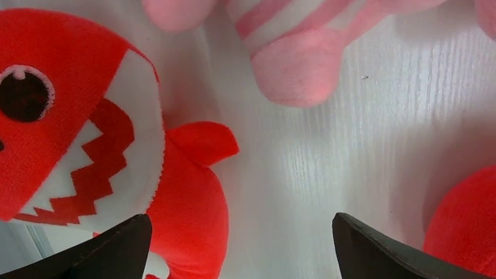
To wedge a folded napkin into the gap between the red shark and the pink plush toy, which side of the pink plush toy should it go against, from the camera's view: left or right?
left

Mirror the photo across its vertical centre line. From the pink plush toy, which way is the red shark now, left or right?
right

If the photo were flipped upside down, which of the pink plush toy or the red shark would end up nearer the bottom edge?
the pink plush toy

